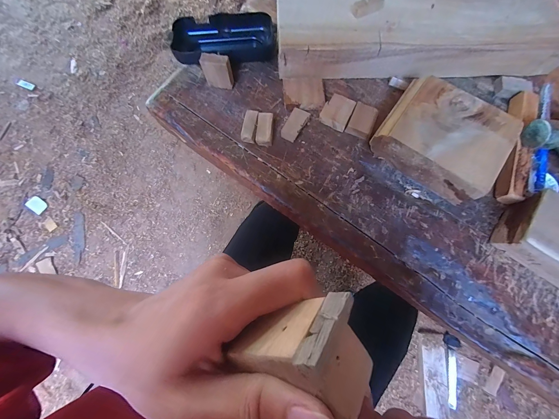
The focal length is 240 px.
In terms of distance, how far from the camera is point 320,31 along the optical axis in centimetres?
25.1

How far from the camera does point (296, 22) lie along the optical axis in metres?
0.255

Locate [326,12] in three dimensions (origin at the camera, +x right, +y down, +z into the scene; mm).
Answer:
(51, -211, 260)

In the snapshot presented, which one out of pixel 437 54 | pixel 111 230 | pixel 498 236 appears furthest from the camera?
pixel 111 230

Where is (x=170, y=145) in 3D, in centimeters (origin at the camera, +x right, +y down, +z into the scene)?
(-56.0, -32.9, 124.8)

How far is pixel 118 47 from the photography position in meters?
1.498

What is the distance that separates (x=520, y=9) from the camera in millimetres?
268

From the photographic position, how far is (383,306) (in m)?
0.581

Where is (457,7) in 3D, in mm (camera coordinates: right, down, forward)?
(193, -221, 265)

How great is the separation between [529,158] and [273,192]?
249 millimetres

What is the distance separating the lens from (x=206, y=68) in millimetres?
251

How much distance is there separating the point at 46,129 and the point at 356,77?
1.651 metres

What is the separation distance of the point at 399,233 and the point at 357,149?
0.094 metres

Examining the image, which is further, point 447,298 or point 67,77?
point 67,77

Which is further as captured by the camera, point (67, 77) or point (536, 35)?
point (67, 77)

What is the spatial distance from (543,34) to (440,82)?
0.473ft

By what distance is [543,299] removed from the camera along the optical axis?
216 mm

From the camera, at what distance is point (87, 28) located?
158.3 cm

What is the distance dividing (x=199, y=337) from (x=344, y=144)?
0.723ft

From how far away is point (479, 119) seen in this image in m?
0.223

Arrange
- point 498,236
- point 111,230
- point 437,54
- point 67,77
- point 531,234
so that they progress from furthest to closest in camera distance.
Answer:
point 67,77 → point 111,230 → point 437,54 → point 498,236 → point 531,234

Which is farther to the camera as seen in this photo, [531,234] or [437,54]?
[437,54]

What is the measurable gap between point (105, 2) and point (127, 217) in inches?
65.08
